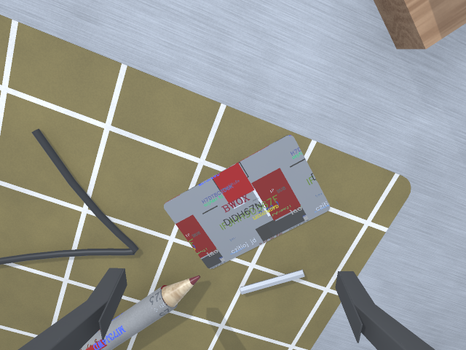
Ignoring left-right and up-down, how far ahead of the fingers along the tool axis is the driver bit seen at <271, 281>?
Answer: Around 2 in
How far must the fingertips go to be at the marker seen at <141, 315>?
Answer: Around 4 in
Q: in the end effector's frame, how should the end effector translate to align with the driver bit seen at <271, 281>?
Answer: 1 in to the right; 2 in down
